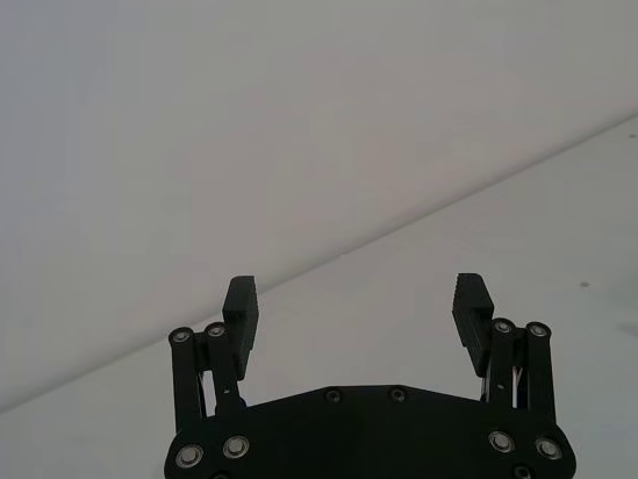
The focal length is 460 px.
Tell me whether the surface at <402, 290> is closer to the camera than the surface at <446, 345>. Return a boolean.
false
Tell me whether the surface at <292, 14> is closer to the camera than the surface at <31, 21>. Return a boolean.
false
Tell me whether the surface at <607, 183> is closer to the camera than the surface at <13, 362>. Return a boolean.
false
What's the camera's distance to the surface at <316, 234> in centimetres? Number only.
40.3
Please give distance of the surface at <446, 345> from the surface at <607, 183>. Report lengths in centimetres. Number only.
23.4
